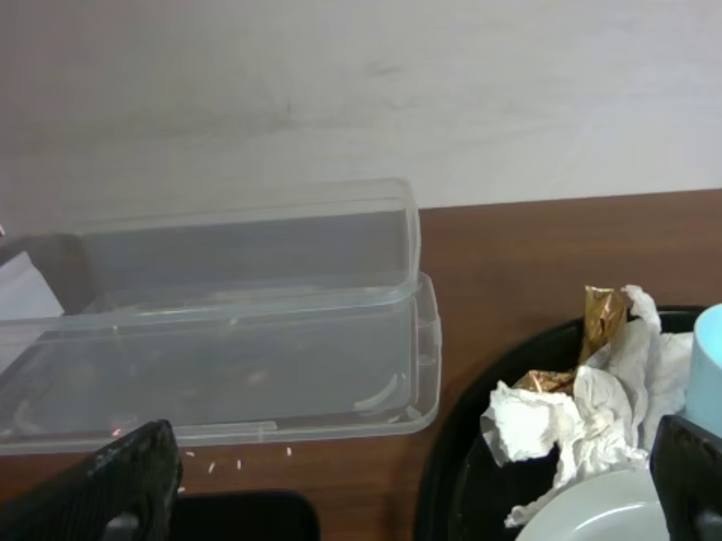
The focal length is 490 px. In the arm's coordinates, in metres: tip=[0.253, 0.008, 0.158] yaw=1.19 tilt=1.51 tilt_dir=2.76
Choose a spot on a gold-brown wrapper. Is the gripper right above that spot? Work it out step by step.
Gold-brown wrapper: pixel (602, 319)
Spot straight below the gripper: below the picture
Gap right in the picture ≈ 0.112 m
Gap up in the picture ≈ 0.191 m
Picture right, in the arm's axes = (cos(yaw), sin(yaw)) = (cos(1.19), sin(1.19)) = (0.372, 0.928)
Picture up, in the arm's axes = (-sin(yaw), cos(yaw)) = (-0.928, 0.372)
Move = gap right × picture right + gap up × picture up = 0.112 × (0.372, 0.928) + 0.191 × (-0.928, 0.372) = (-0.136, 0.175) m
Goal = tip + move = (0.253, 0.008) + (-0.136, 0.175) = (0.117, 0.183) m
Distance to move = √((-0.136)² + 0.175²) = 0.222 m
Lined up (within 0.02 m)? 0.222 ≥ 0.02, so no
